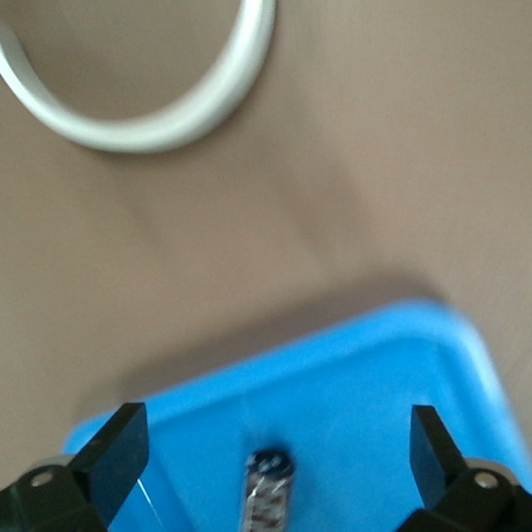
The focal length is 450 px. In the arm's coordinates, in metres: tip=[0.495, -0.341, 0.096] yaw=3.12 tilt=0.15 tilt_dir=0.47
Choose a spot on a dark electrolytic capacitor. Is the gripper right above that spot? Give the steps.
Dark electrolytic capacitor: at (269, 479)
Going straight down, the gripper lands at: (305, 358)
Error right in the image ~ -0.028 m
Error up in the image ~ -0.090 m
Image right, in the arm's axes = (cos(yaw), sin(yaw)) = (cos(3.12), sin(3.12)) = (-1.000, 0.022)
Image up, in the arm's axes = (-sin(yaw), cos(yaw)) = (-0.022, -1.000)
Move = error right * image right + error up * image up = -0.028 * (-1.000, 0.022) + (-0.090) * (-0.022, -1.000) = (0.030, 0.089) m
Goal = tip + move = (0.495, -0.341) + (0.030, 0.089) = (0.525, -0.252) m
Length of the move = sqrt(0.030**2 + 0.089**2) = 0.094 m
Lined up (within 0.02 m)? 0.094 >= 0.02, so no
